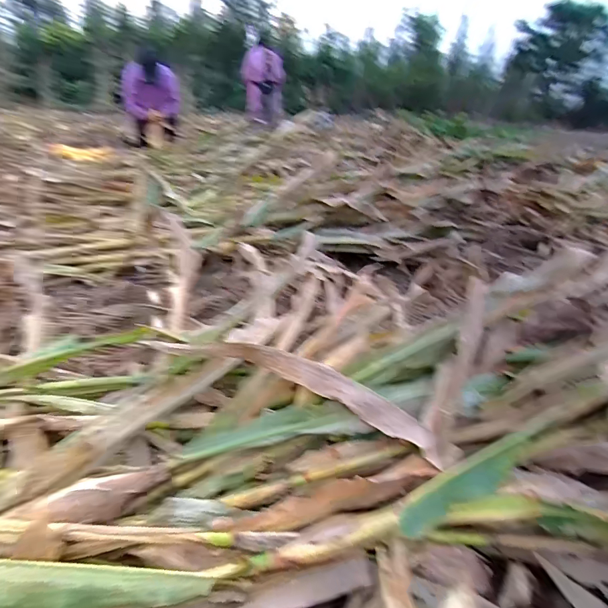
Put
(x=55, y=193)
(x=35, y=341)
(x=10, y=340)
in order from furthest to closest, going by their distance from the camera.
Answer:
(x=55, y=193), (x=10, y=340), (x=35, y=341)

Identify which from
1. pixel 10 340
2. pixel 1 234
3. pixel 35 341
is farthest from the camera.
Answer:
pixel 1 234

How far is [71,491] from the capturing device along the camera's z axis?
0.543 metres

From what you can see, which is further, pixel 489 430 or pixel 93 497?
pixel 489 430

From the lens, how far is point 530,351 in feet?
2.801

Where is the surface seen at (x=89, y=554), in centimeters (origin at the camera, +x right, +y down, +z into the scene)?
(-27.9, 32.6, 51.0)

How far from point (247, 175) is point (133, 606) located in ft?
6.266

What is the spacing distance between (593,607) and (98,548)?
0.700m

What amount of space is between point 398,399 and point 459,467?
0.160 m

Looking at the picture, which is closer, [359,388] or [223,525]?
[223,525]

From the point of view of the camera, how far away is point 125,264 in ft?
5.261

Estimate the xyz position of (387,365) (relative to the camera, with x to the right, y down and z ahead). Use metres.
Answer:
(0.146, 0.108, 0.687)

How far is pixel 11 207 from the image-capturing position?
70.58 inches

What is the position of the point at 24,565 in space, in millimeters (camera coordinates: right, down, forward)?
(-333, 312, 467)

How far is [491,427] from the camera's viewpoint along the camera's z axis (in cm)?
66.1

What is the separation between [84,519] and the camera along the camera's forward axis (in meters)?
0.540

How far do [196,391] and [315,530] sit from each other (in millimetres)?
300

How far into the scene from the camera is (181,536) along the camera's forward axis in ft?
1.718

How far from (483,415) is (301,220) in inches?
49.73

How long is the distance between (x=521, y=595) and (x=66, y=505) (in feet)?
2.217

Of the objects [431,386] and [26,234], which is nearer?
[431,386]

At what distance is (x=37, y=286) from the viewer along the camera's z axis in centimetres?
106.1

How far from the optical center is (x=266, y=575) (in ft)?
1.701
